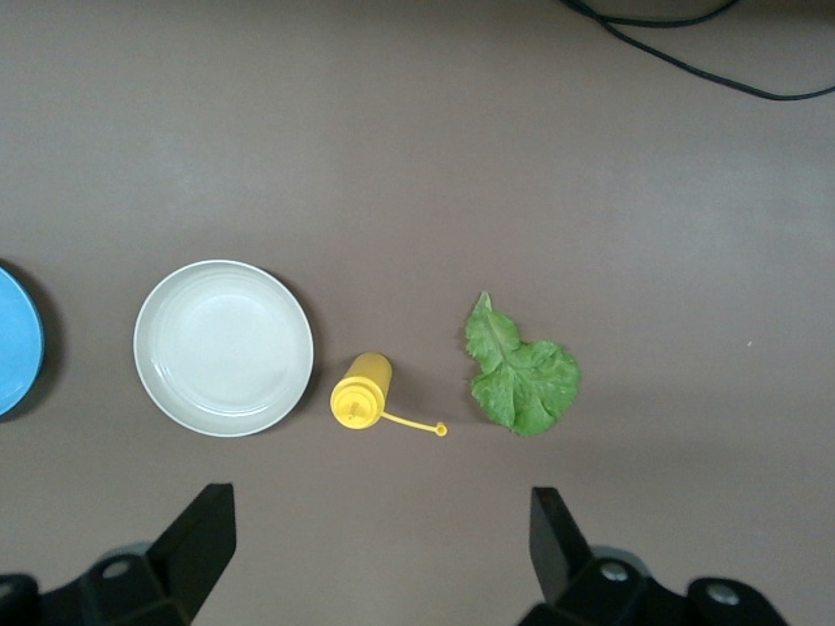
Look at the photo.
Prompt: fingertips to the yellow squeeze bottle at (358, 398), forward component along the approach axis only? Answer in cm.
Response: 26.4

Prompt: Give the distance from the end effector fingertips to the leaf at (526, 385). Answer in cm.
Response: 42.5

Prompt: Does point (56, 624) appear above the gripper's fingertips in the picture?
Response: no

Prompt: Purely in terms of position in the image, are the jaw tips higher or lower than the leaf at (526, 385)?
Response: lower

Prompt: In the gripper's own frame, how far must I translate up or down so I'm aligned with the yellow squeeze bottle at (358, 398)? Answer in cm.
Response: 4.2 down

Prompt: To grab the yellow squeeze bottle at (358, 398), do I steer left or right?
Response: left

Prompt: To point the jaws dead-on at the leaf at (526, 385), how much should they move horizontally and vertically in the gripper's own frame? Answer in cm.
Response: 13.3 right, then 6.6 down

